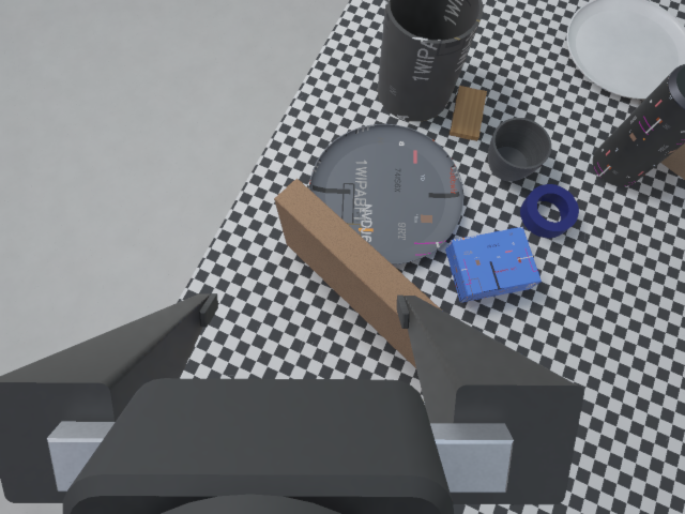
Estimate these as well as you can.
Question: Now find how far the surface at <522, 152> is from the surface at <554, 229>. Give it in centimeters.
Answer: About 9.9cm

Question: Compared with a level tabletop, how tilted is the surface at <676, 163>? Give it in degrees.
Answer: About 90 deg

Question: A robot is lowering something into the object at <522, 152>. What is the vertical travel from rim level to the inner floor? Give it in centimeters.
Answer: About 4.0cm

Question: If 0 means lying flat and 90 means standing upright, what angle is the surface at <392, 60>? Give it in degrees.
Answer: About 89 deg

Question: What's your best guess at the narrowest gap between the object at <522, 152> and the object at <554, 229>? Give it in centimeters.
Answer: About 1.5cm

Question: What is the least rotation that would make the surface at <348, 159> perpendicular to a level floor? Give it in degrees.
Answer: About 88 deg

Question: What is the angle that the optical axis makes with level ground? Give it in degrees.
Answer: About 71 deg

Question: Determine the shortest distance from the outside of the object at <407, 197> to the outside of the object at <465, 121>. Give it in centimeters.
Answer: About 2.5cm

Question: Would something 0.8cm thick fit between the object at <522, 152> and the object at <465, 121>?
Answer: Yes

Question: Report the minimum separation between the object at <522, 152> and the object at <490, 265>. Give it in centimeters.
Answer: About 5.6cm

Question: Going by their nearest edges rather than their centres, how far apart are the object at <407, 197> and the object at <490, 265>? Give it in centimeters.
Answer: About 0.5cm

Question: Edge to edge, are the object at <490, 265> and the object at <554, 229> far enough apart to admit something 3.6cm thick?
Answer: No

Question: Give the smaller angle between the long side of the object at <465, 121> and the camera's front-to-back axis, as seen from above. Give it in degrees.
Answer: About 11 deg

